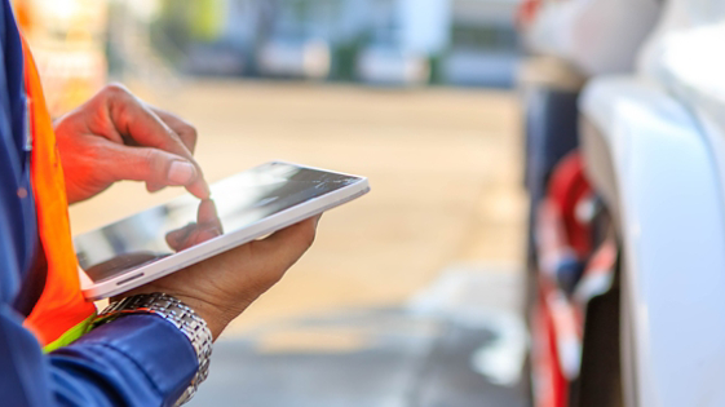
1. From the camera's point of view, is the white tablet @ column 191, row 243 more than 0.5 m away? Answer yes or no.
yes
2. From the camera's point of view, is the orange safety vest @ column 52, row 229 more than 2 m away? Answer yes or no.
no
3. From the camera's point of view, is pixel column 657, row 197 more than 3 m away? Answer yes or no.
no
4. From the camera's point of view, is pixel column 694, row 189 more than 2 m away? Answer yes or no.
no
5. From the camera's point of view, is pixel column 642, row 233 more than 2 m away? Answer yes or no.
no
6. From the camera's point of view, is pixel column 54, row 230 more than 0.56 m away? Answer yes or no.
yes
7. What is the direct line distance between the orange safety vest @ column 52, row 229 and the white tablet @ column 191, row 243? Roughly is fine.
About 0.1 m apart.
8. What's the length of the vector from pixel column 54, row 230 to pixel column 642, row 233? Roughly is fine.
They're about 0.6 m apart.
